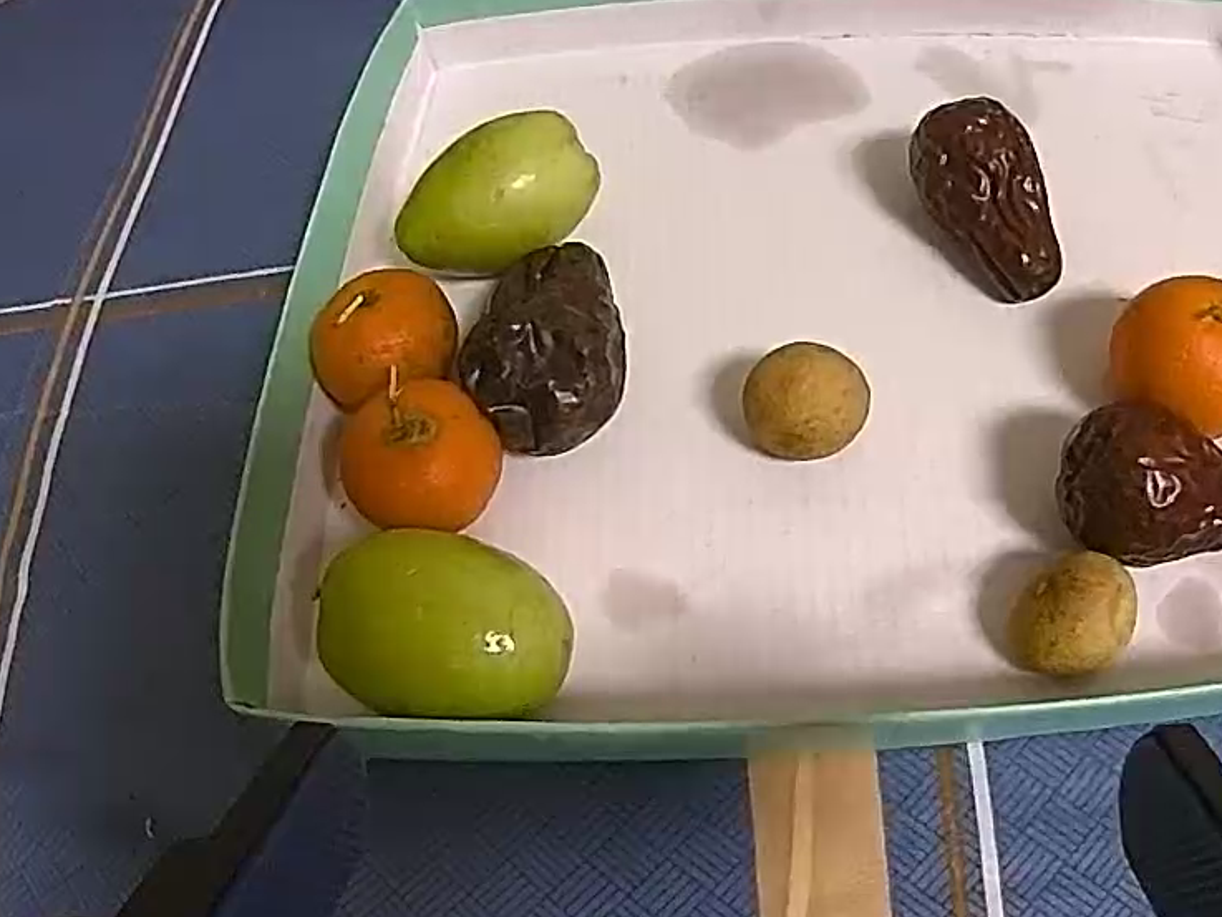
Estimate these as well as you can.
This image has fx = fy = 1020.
(1) If someone viewed this photo upside down, would the wrinkled brown fruit located at <975, 166> look higher than the green fruit located at <431, 622> to them?
Solution: no
(2) After applying np.flipud to the image, which would appear higher, the green fruit located at <431, 622> or the wrinkled brown fruit located at <975, 166>?
Solution: the green fruit
(3) Which one would be too big for the other's tight-fitting case, the tray located at <737, 592> or the wrinkled brown fruit located at <975, 166>?
Solution: the tray
(4) For an arm entering from the left edge of the camera's view, which of the green fruit located at <431, 622> or the wrinkled brown fruit located at <975, 166> is first in line?
Solution: the green fruit
(5) Would a coin placed midway between the wrinkled brown fruit located at <975, 166> and the green fruit located at <431, 622> be on the left of the green fruit located at <431, 622> in the photo?
Solution: no
(6) Compared with the tray located at <737, 592>, is the wrinkled brown fruit located at <975, 166> the object that calls for a narrower grip from the robot hand?
Solution: yes
